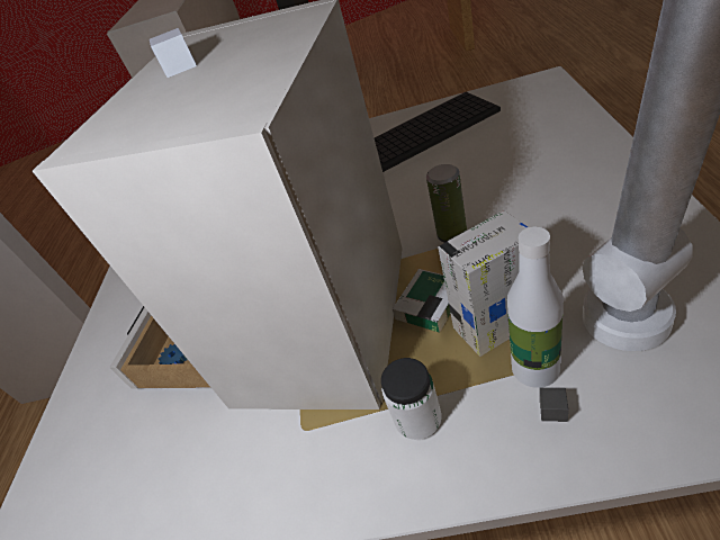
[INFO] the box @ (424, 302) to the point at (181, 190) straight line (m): 0.42
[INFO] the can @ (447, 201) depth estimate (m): 0.79
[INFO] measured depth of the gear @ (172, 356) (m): 0.80
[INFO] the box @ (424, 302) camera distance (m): 0.74
